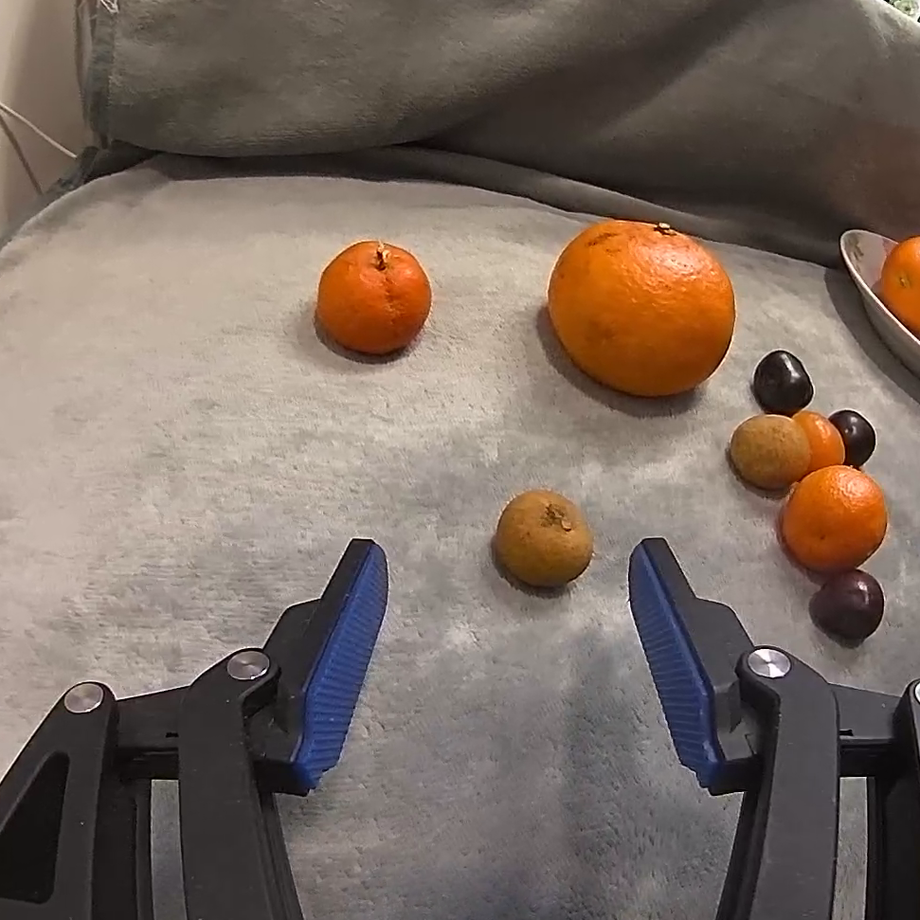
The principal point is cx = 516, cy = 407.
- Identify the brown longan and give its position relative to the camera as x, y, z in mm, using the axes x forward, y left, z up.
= (147, -9, -35)
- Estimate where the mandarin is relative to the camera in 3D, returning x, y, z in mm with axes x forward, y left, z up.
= (193, 46, 36)
